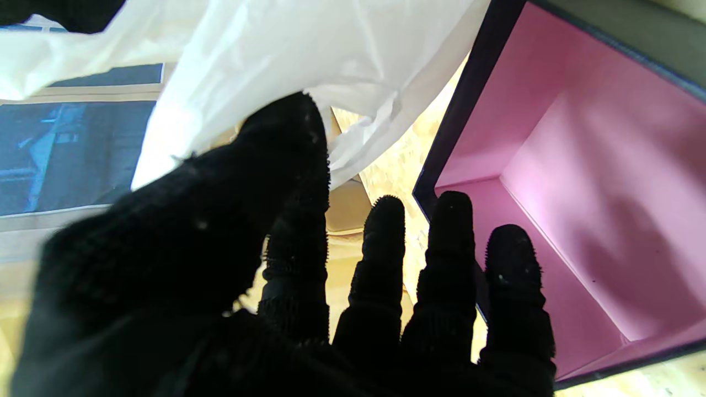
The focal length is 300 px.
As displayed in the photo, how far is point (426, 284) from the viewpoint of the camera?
111 millimetres

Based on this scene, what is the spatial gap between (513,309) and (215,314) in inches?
3.85

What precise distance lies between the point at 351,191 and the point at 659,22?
451mm

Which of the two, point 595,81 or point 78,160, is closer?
point 595,81

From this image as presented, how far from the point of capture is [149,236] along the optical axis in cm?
4.8

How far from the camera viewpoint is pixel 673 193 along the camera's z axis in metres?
0.14

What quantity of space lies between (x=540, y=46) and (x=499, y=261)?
0.371 ft

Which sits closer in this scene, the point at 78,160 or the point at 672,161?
the point at 672,161

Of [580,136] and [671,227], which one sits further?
[580,136]

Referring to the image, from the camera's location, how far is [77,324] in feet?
0.13

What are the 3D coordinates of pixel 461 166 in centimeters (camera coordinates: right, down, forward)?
(7.5, -2.5, 20.3)

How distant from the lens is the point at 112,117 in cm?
47.3

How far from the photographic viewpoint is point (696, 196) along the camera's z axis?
0.13 meters

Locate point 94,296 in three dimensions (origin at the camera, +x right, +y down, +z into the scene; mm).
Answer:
(-36, 13, 42)

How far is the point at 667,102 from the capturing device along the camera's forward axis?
0.13 metres

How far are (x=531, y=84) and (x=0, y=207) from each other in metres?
0.56

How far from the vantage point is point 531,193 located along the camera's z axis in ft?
0.69
